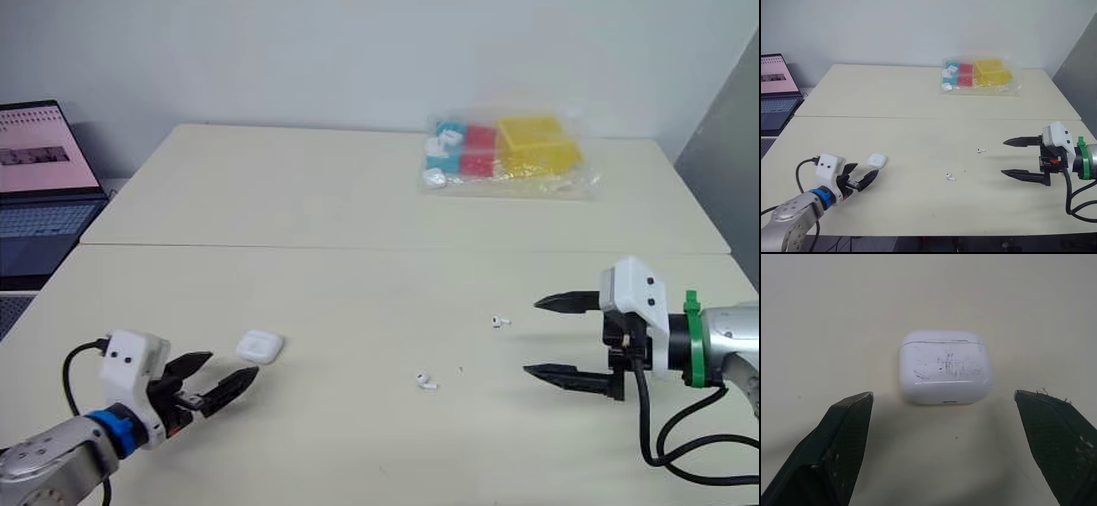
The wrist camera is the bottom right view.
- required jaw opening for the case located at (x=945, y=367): 4.6 cm
